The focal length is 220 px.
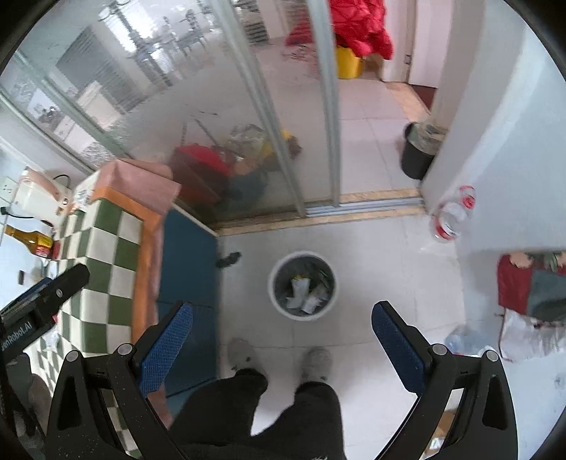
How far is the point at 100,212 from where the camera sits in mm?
420

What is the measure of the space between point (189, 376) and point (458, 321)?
131.1cm

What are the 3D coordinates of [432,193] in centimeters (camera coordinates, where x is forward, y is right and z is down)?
(90.6, 78.2, -24.7)

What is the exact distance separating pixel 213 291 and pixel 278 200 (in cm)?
55.2

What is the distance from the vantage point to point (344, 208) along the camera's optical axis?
113.3 cm

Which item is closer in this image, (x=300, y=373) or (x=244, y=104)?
(x=244, y=104)

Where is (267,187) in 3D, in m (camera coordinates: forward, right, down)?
(0.916, -0.056, -0.233)

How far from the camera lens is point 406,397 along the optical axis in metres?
0.745

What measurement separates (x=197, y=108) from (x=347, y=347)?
110.1cm

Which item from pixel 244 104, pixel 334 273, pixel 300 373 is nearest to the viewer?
pixel 244 104

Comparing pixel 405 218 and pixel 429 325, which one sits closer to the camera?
pixel 429 325

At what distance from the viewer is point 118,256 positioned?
1.510 ft

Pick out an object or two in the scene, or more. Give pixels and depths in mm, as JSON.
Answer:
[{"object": "bin", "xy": [301, 285], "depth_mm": 895}]

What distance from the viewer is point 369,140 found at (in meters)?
1.248

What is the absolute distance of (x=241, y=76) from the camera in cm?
40.0

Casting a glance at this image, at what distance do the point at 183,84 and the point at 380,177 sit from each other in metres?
1.115

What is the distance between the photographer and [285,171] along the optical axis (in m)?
0.785

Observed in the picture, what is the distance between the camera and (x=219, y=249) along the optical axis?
1.206 meters
